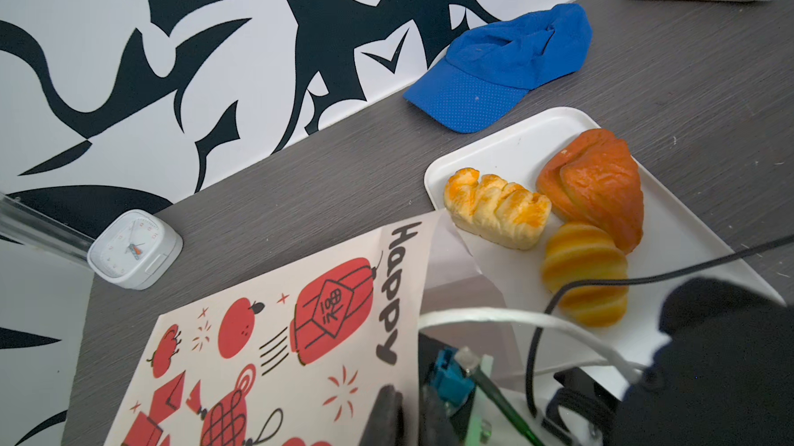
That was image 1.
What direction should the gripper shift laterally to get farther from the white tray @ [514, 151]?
left

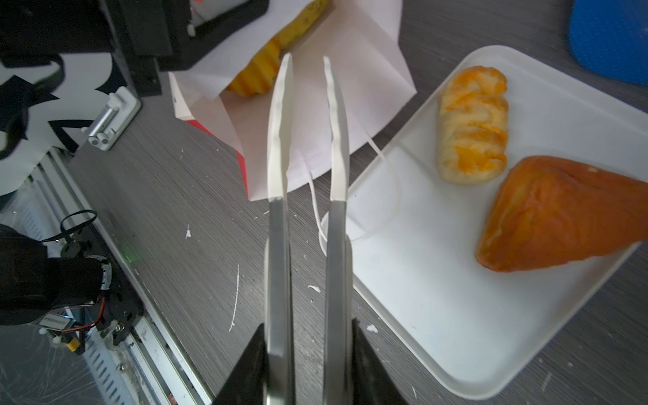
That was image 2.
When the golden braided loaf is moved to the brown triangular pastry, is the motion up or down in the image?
down

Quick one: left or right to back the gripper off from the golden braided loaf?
left

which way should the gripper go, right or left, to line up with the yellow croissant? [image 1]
right

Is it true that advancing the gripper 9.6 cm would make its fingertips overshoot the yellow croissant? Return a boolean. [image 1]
false

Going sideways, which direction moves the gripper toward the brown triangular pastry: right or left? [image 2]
right

